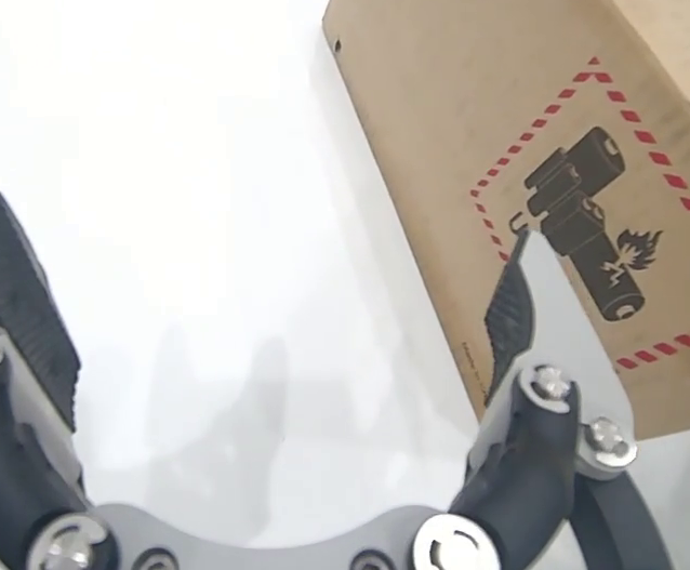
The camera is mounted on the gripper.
The distance from the camera to the point at (144, 187) comes out to 26.5 cm.
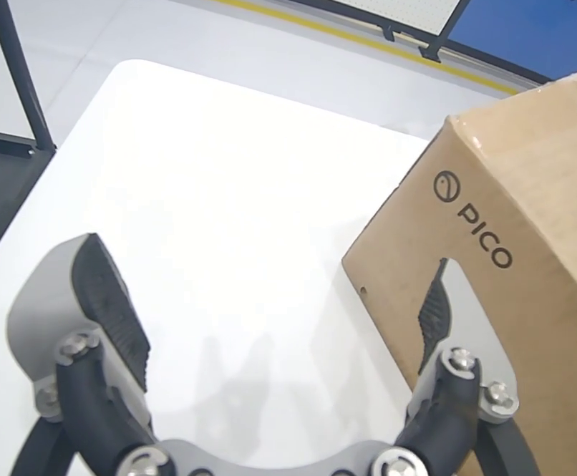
The distance from the camera to the point at (419, 437) comes out to 6.8 cm.
